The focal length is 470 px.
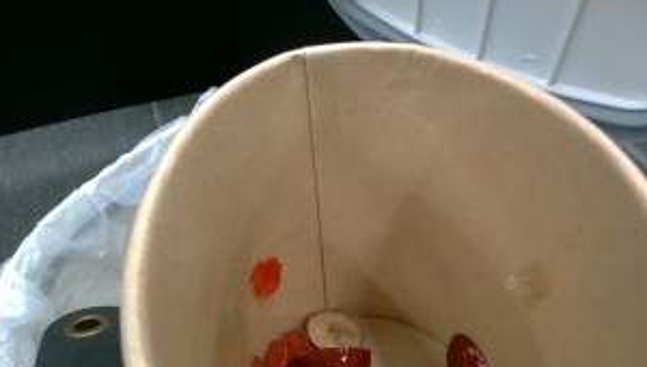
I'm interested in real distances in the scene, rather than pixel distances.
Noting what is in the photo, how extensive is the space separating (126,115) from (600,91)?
157.7 cm

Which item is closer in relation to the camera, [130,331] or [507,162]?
[130,331]

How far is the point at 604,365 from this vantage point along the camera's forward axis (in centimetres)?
7.2

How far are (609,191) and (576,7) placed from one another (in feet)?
0.395

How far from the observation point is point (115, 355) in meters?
0.063

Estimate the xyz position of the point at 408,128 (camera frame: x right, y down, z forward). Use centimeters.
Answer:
(1.8, -1.2, 10.0)

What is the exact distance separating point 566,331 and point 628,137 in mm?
130

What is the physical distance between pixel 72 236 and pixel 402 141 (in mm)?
141

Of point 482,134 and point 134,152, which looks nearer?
point 482,134

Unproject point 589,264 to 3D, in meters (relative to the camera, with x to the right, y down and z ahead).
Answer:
(0.045, 0.014, 0.077)

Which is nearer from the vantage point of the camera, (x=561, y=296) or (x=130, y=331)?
(x=130, y=331)

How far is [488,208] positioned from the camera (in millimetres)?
98

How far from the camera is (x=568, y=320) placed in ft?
0.270

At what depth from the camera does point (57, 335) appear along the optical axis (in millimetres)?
67

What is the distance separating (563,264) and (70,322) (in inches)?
3.27

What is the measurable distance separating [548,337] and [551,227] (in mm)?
22

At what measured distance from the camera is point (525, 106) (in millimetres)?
83

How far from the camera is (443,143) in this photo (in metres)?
0.099

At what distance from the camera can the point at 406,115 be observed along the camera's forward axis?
0.324ft

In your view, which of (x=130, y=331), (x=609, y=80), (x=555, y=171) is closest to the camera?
(x=130, y=331)

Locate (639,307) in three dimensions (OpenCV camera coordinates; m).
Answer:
(0.046, 0.018, 0.067)

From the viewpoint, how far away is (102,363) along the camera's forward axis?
62 millimetres

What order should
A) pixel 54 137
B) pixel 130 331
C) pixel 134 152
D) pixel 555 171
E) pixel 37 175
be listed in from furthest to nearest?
pixel 54 137, pixel 37 175, pixel 134 152, pixel 555 171, pixel 130 331
